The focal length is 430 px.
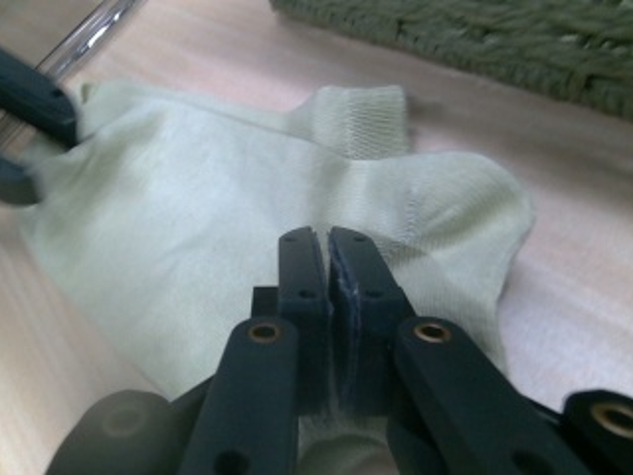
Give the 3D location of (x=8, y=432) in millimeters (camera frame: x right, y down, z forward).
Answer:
(-95, 60, 125)

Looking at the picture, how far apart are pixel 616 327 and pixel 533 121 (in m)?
0.06

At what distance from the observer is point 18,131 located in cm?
19.0

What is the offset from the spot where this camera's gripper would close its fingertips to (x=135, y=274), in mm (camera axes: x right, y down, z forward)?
(-54, 5, 11)

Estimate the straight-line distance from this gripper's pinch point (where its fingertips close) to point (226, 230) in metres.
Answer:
0.03

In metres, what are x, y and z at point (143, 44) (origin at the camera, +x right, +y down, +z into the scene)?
(-0.081, -0.090, 0.193)

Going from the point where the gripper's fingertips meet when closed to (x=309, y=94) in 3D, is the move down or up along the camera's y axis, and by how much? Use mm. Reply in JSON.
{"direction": "up", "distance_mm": 56}

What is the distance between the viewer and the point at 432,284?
9.0 centimetres

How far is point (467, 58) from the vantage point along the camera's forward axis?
5.07 inches

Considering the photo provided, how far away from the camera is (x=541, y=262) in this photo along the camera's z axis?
0.10 m

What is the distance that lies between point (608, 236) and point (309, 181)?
0.07 m

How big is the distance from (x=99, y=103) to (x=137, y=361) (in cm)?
11.9

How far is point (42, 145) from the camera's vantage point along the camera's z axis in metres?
0.15

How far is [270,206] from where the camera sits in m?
0.12

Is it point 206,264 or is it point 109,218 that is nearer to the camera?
point 206,264

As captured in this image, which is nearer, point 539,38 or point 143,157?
point 539,38

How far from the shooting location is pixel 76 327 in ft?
0.44

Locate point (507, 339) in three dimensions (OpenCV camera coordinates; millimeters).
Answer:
(41, 22, 96)

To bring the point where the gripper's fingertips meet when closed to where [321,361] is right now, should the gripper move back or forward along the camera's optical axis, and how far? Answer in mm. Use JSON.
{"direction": "back", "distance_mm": 37}

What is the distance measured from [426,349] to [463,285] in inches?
1.09

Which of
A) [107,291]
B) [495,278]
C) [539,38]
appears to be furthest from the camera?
[107,291]

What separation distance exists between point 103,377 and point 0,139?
14.0 centimetres

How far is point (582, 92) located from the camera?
0.11m

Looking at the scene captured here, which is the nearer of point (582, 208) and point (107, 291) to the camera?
point (582, 208)

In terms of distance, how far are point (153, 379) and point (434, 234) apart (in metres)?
0.07

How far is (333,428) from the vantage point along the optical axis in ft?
0.26

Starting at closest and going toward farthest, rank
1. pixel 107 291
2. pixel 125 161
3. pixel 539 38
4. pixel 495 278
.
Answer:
pixel 495 278, pixel 539 38, pixel 107 291, pixel 125 161
